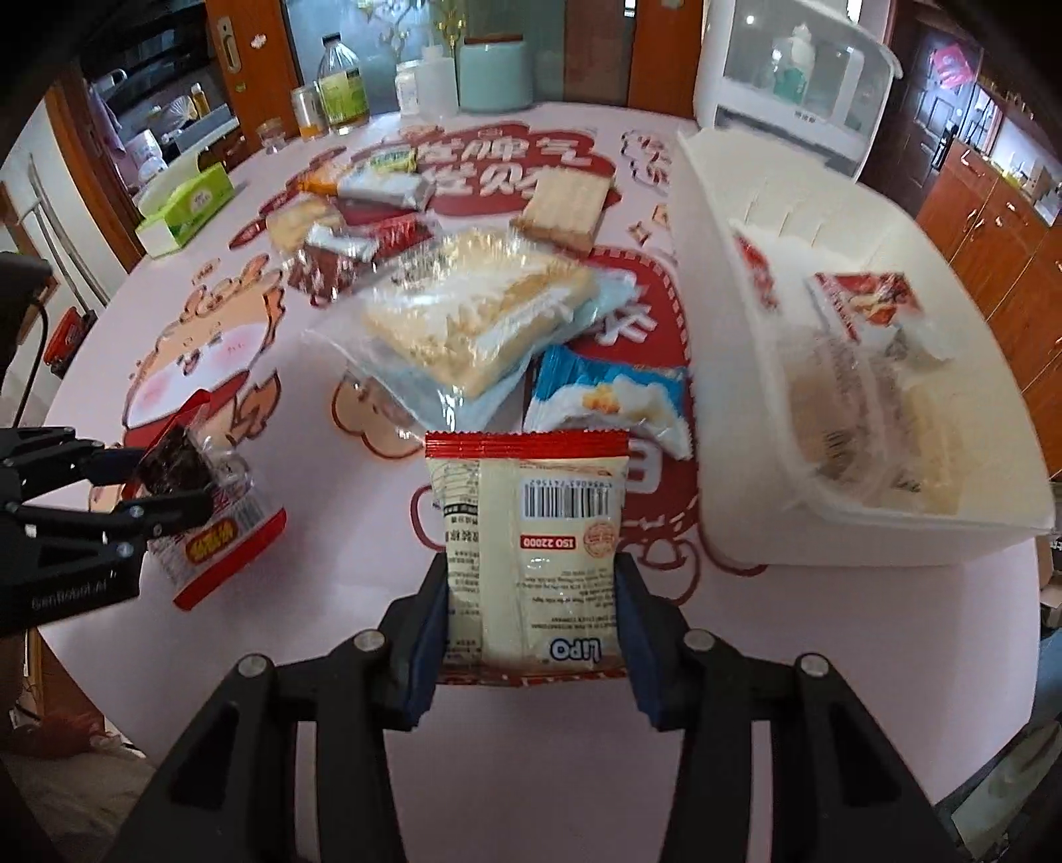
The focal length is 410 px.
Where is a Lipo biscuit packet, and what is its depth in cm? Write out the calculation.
Pixel: (532, 508)
Edge pixels: (447, 558), (614, 557)
Apparent size = sqrt((614 - 447)^2 + (558 - 557)^2) = 167 px
True size: about 4.6 cm
Depth = focal length * true size / apparent size = 410 * 4.6 / 167 = 11.3 cm
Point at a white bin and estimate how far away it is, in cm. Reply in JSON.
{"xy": [764, 510], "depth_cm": 10.9}
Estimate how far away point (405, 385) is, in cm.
17.4
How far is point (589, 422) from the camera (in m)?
0.169
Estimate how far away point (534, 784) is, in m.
0.120
